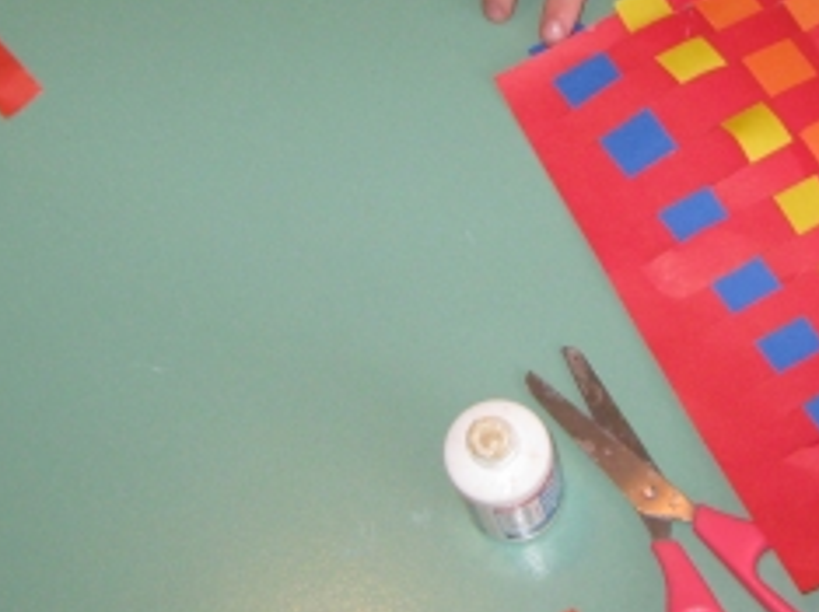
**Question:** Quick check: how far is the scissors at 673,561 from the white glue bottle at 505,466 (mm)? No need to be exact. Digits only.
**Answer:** 63

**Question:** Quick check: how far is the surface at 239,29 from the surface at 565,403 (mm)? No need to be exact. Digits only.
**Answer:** 183

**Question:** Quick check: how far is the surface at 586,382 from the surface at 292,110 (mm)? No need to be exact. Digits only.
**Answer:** 145

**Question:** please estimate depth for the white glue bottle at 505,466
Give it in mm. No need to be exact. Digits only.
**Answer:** 667

